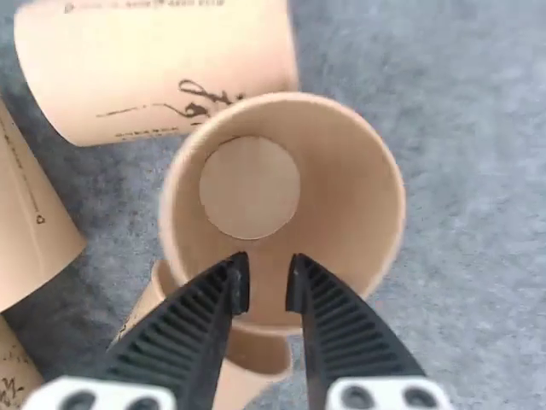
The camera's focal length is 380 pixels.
[request] Can you tell how far the spot at (436, 46) is from the camera?
[A] 21 centimeters [B] 14 centimeters
[reply] A
[request] the spot at (182, 237) or the spot at (393, 305) nearer to camera
[A] the spot at (182, 237) [B] the spot at (393, 305)
[reply] A
[request] Measure the straight-line distance from the spot at (445, 14) to the spot at (84, 71).
[A] 18 centimeters [B] 12 centimeters
[reply] A
[request] Please determine how far apart the spot at (142, 110) and the spot at (523, 81) are.
[A] 41 centimeters [B] 148 centimeters [C] 21 centimeters [D] 77 centimeters
[reply] C
[request] Which is nearer in depth, the spot at (445, 14) or the spot at (84, 71)?
[A] the spot at (445, 14) [B] the spot at (84, 71)
[reply] B
[request] What's the depth of the spot at (523, 81) in this frame?
[A] 22 centimeters [B] 47 centimeters
[reply] A
[request] How distant is the spot at (436, 46) from the spot at (182, 237)?
[A] 29 centimeters [B] 17 centimeters
[reply] B
